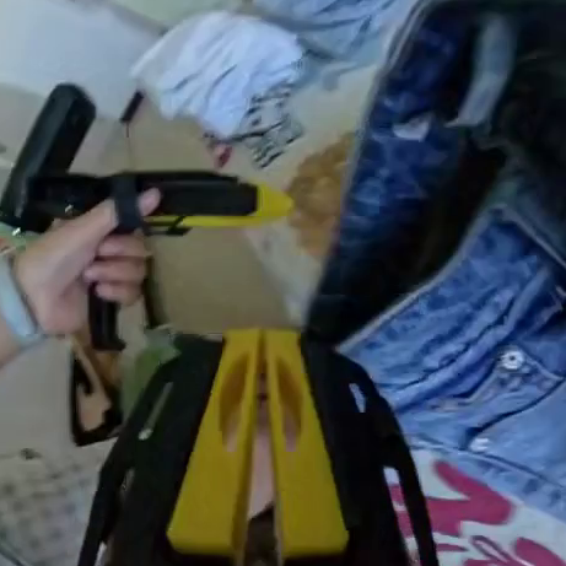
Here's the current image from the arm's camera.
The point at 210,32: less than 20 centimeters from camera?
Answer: no
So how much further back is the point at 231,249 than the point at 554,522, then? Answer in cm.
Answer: around 20 centimeters
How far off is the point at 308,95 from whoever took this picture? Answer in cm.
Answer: around 27 centimeters
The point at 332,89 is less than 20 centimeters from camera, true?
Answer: no
